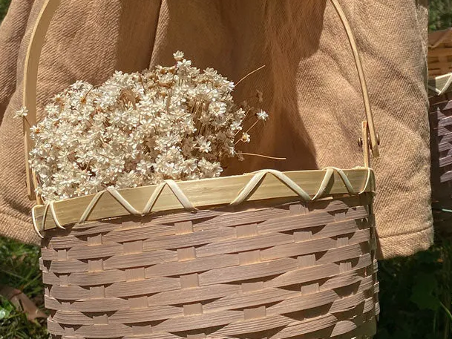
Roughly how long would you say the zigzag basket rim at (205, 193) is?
7.3 inches.
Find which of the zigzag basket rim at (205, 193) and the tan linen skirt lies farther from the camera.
The tan linen skirt.
